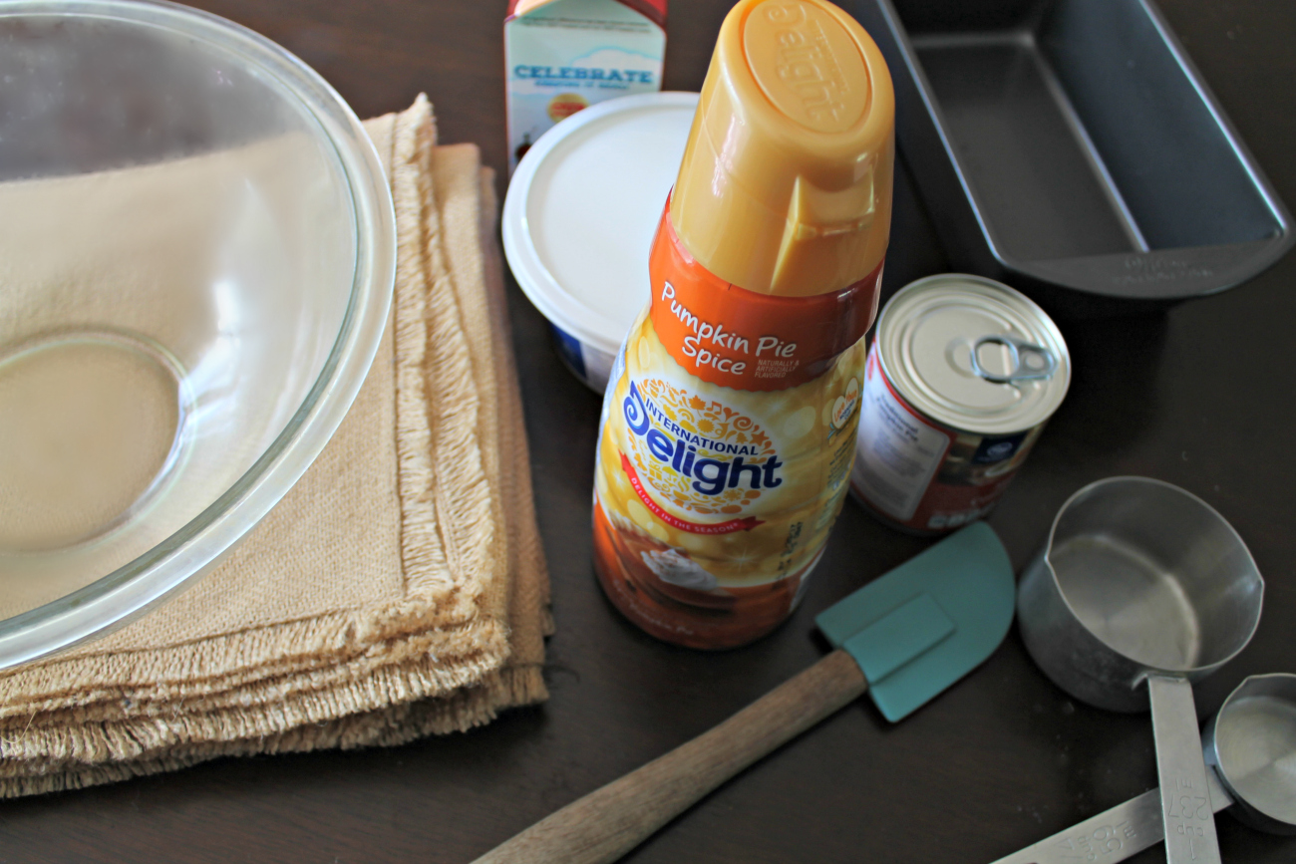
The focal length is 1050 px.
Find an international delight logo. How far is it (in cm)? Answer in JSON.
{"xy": [696, 456], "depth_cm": 32.1}
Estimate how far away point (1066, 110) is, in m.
0.58
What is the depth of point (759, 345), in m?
0.28
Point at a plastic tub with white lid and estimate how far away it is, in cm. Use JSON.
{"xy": [594, 221], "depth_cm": 45.1}
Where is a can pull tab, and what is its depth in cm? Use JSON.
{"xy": [1018, 358], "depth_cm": 40.8}
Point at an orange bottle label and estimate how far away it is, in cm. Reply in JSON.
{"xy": [726, 449], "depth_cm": 31.6}
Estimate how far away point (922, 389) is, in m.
0.40
